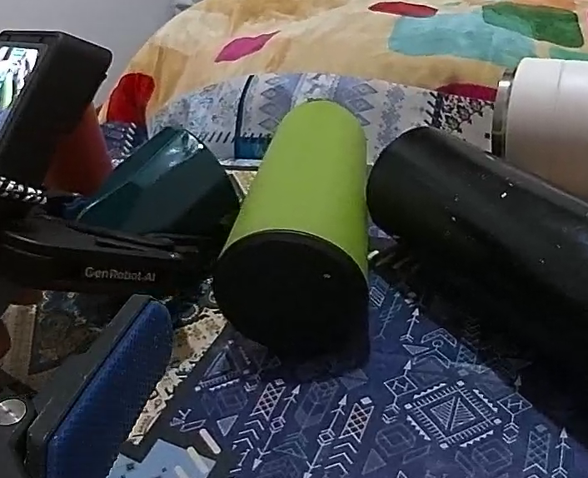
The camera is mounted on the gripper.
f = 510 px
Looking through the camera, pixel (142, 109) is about 76.2 cm away.
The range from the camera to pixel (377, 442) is 18.1 cm.
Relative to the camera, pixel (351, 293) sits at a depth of 20.3 cm.
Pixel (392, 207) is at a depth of 23.6 cm.
